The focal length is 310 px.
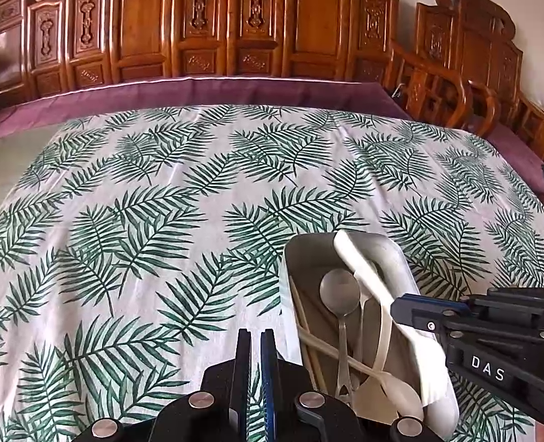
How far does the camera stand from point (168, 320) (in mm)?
276

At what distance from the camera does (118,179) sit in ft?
1.41

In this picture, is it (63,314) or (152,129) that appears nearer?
(63,314)

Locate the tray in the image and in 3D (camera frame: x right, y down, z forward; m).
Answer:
(298, 251), at (0.026, 0.030, 0.307)

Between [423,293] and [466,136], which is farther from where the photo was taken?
[466,136]

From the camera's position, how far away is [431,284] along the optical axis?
0.34m

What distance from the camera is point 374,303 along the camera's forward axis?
30.6 centimetres

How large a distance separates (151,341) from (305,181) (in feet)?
1.00

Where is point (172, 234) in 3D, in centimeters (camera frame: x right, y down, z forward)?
(-11.7, 1.5, 35.6)

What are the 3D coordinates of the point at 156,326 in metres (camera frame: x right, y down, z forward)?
(-0.110, 0.098, 0.269)

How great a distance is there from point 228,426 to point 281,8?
1343mm

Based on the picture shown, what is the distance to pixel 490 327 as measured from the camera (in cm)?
13.4

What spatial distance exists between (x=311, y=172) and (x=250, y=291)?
0.770 feet

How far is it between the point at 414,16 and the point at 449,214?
120.2 cm

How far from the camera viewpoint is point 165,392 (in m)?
0.22

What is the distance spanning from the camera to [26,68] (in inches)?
38.85

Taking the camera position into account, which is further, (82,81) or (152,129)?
(82,81)

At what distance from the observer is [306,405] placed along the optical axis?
0.07 meters

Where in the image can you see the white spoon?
[364,266]
